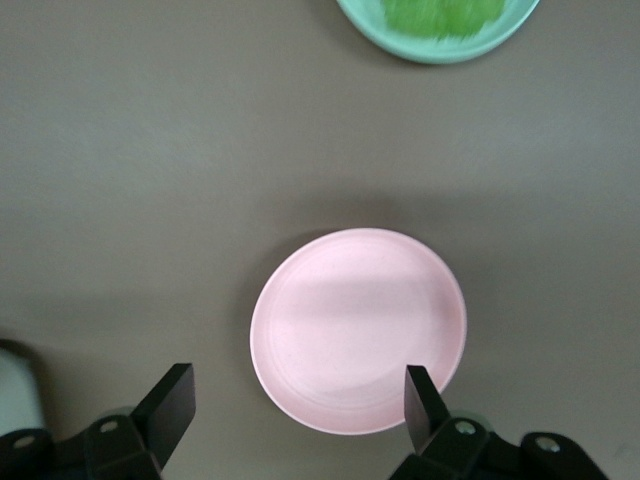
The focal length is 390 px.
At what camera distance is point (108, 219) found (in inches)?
13.21

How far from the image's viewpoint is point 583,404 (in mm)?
421

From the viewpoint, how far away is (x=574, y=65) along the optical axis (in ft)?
1.15

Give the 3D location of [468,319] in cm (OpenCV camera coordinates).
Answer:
(14.6, 7.6, 38.9)

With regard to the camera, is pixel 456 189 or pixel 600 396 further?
pixel 600 396

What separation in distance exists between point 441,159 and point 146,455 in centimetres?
33.1

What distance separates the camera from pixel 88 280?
34.3 cm

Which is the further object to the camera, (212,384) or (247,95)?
(212,384)

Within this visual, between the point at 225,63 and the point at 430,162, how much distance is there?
19.8 centimetres

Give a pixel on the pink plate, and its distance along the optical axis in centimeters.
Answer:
[359,331], 37.7 centimeters

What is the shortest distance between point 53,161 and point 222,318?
0.643 feet

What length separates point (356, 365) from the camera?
38.3cm

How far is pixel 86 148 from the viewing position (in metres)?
0.32

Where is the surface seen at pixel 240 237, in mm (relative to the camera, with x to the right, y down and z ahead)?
(-75, -6, 350)

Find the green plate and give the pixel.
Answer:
[440,25]

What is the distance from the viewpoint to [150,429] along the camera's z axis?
117 millimetres

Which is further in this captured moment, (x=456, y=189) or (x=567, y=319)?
(x=567, y=319)

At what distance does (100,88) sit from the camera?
31.5 cm

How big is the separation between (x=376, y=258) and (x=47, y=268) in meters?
0.29
